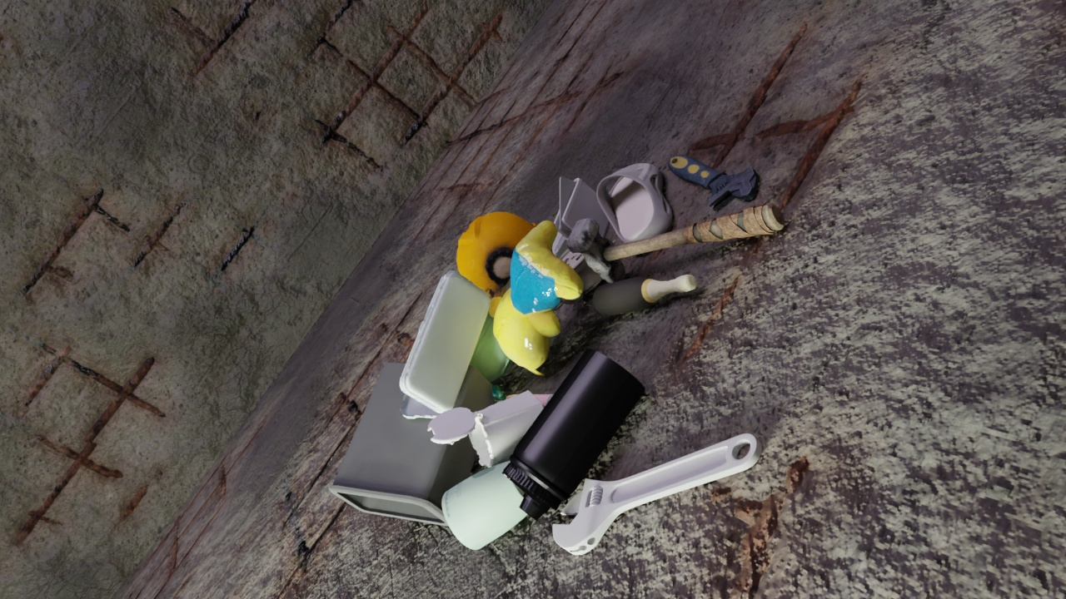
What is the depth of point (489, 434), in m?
0.961
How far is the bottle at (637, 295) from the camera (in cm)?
102.6
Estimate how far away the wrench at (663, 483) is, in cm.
79.2
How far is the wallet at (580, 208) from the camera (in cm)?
130.7
